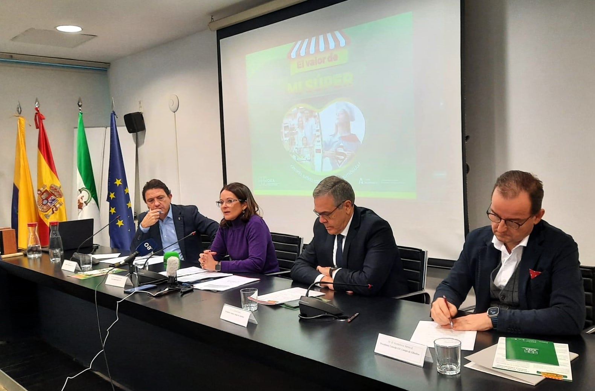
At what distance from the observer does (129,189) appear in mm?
5461

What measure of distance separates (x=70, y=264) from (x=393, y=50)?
7.86 ft

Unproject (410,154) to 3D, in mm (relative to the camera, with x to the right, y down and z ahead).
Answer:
(730, -268, 3166)

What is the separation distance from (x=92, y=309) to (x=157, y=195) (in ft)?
2.65

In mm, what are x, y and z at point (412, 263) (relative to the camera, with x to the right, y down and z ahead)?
(561, 333, 2396)

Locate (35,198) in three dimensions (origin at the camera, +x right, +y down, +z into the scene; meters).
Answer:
(-2.81, 0.03, 5.25)

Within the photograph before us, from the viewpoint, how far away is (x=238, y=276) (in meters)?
2.50

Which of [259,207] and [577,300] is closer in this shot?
[577,300]

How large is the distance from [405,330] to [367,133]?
203cm

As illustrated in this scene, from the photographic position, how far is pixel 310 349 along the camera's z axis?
1.44 m

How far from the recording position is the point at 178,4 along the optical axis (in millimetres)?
3887

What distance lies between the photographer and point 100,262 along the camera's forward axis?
3066 mm

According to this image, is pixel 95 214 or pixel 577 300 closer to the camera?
pixel 577 300

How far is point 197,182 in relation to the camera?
16.6 ft

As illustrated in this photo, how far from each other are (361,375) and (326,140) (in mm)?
2577

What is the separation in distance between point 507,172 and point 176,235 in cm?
230

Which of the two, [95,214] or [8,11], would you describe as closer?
[8,11]

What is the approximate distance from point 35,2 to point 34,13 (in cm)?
31

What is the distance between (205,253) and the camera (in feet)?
8.68

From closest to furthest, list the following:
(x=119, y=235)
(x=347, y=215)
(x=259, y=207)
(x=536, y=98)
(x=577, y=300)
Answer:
(x=577, y=300) < (x=347, y=215) < (x=536, y=98) < (x=259, y=207) < (x=119, y=235)

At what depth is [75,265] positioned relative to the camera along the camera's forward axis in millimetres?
2805

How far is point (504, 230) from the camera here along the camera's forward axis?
62.7 inches

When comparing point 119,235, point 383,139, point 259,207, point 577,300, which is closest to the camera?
point 577,300
